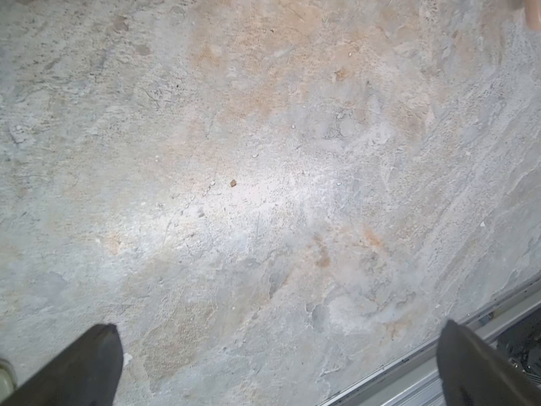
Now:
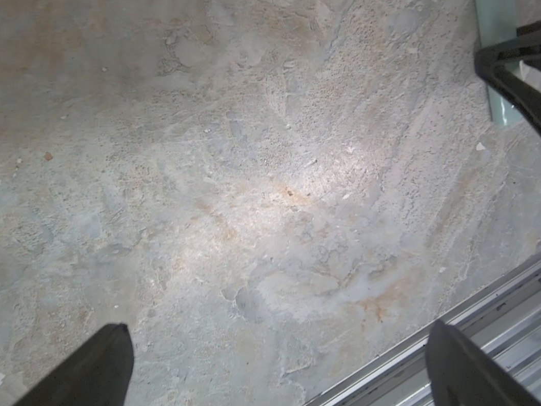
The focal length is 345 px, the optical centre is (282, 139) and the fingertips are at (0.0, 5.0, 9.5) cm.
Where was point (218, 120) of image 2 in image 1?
[347, 177]
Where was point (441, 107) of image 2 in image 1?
[471, 194]
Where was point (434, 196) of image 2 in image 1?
[449, 253]
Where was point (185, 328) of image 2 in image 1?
[272, 330]
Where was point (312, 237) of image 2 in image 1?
[373, 272]
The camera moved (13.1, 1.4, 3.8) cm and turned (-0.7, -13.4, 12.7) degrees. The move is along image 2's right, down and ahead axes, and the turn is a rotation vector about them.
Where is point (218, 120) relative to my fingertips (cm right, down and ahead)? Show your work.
Match in image 1: (347, 177)
Lens distortion: small
Without the rotation = (347, 177) rotated by (0.7, 13.4, -12.7) degrees = (442, 150)
Shift in x = 442 - 218 = 224 px
Pixels from centre = 442 - 282 = 160 px
Depth = (focal length * move right - pixels from centre * move ahead) / shift = (345 * 13.1 - 160 * 3.8) / 224 = (4519.5 - 608) / 224 = 3911.5 / 224 = 17.5 cm
Right of the camera = (x - centre x) * depth / focal length = (218 - 282) * 17.5 / 345 = -3.2 cm
Down from the camera = (y - centre y) * depth / focal length = (120 - 139) * 17.5 / 345 = -1.0 cm
From the fingertips = (right, down, depth) - fingertips = (-3.2, -1.0, 17.5) - (0.0, 5.0, 9.5) = (-3.2, -6.0, 8.0) cm
Between the fingers? no
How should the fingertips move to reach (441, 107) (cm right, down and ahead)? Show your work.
Match in image 1: (471, 194)
Lens distortion: small
Without the rotation = (471, 194) rotated by (0.7, 13.4, -12.7) degrees = (602, 139)
Shift in x = 602 - 441 = 161 px
Pixels from centre = 602 - 282 = 320 px
Depth = (focal length * move right - pixels from centre * move ahead) / shift = (345 * 13.1 - 320 * 3.8) / 161 = (4519.5 - 1216) / 161 = 3303.5 / 161 = 20.5 cm
Right of the camera = (x - centre x) * depth / focal length = (441 - 282) * 20.5 / 345 = 9.4 cm
Down from the camera = (y - centre y) * depth / focal length = (107 - 139) * 20.5 / 345 = -1.9 cm
From the fingertips = (right, down, depth) - fingertips = (9.4, -1.9, 20.5) - (0.0, 5.0, 9.5) = (9.4, -6.9, 11.0) cm
Between the fingers? no
